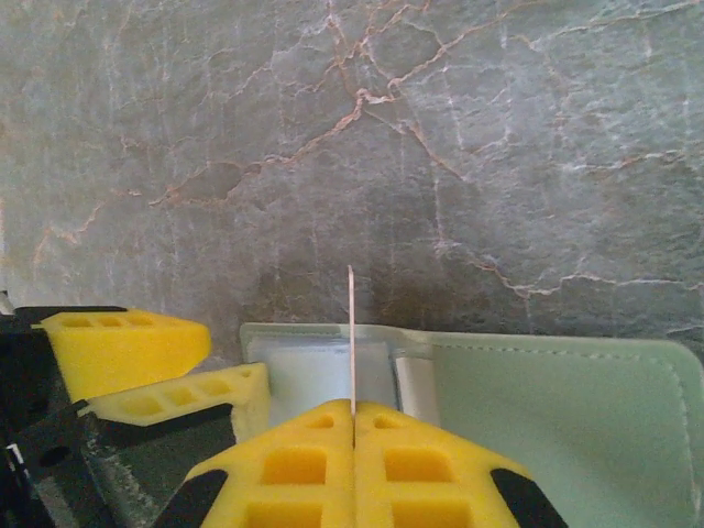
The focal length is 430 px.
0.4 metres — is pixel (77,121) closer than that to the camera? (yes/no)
yes

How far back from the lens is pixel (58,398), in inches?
About 6.0 inches.

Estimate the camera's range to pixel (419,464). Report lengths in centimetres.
It's about 7.2 centimetres away.

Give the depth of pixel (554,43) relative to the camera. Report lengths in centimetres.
Maybe 9.9 centimetres.

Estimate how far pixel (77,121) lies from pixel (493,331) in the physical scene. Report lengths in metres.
Roughly 0.300 metres in a straight line.

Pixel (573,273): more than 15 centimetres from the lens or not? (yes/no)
no

